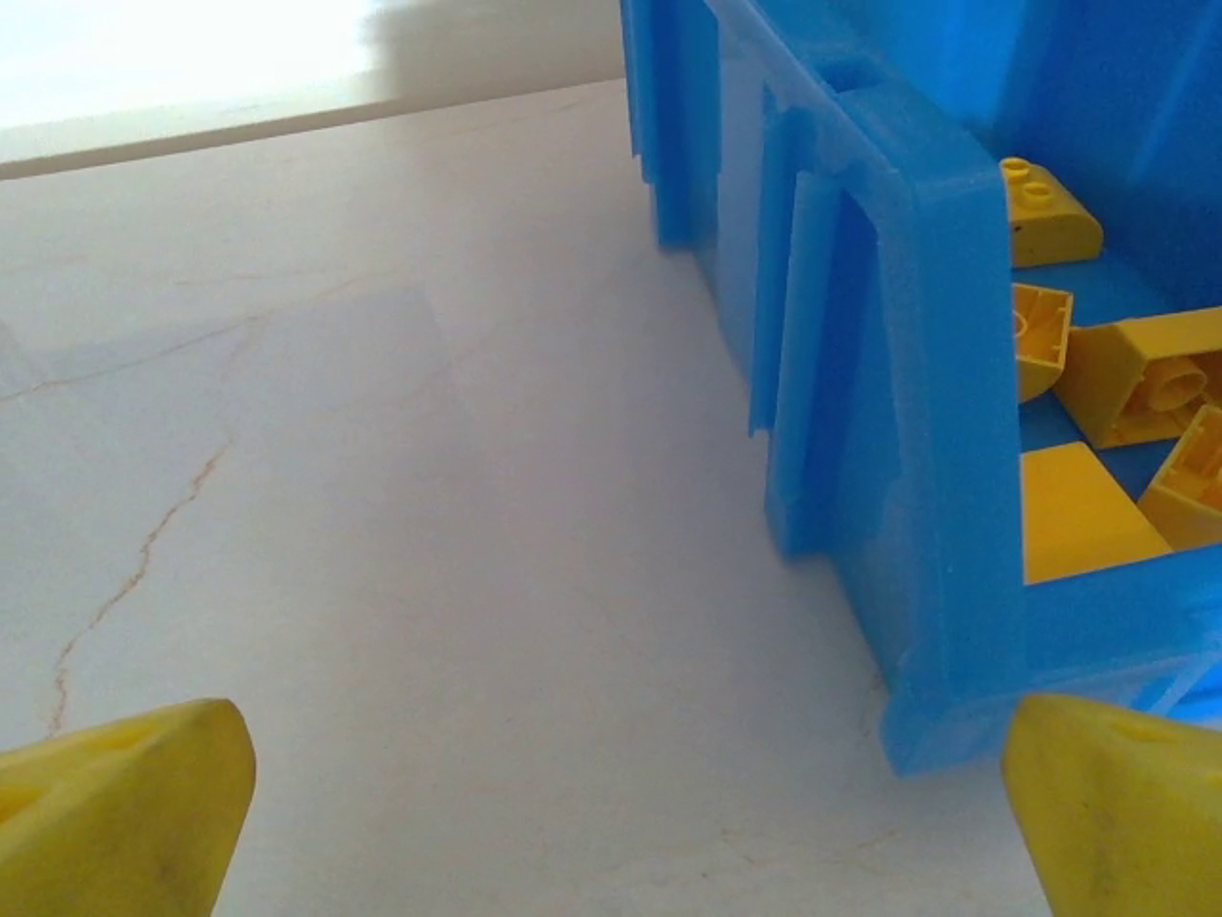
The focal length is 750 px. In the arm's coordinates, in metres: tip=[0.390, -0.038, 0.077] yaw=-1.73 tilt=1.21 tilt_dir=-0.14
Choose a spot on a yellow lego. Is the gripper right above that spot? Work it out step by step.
Yellow lego: at (1138, 377)
Where the gripper would land: (649, 878)
Gap right in the image ≈ 0.118 m
Gap up in the image ≈ 0.092 m
Image right, in the arm's axes = (cos(yaw), sin(yaw)) = (cos(-1.73), sin(-1.73)) = (-0.159, -0.987)
Image up, in the arm's axes = (-sin(yaw), cos(yaw)) = (0.987, -0.159)
Move = gap right × image right + gap up × image up = 0.118 × (-0.159, -0.987) + 0.092 × (0.987, -0.159) = (0.072, -0.131) m
New position = tip + move = (0.390, -0.038) + (0.072, -0.131) = (0.462, -0.169) m
Length of the move = √(0.072² + (-0.131)²) = 0.149 m
Lined up (within 0.02 m)? 0.149 ≥ 0.02, so no
